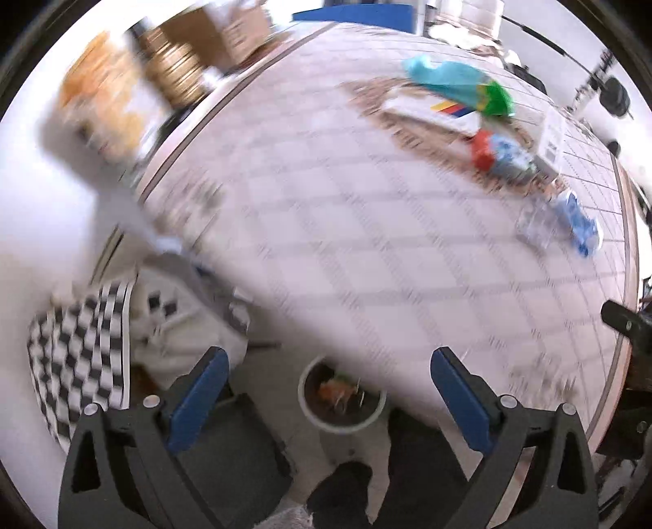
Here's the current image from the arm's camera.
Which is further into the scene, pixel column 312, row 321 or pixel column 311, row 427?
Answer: pixel column 311, row 427
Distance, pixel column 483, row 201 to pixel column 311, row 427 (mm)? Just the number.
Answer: 947
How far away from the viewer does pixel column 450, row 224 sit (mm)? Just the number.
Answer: 246
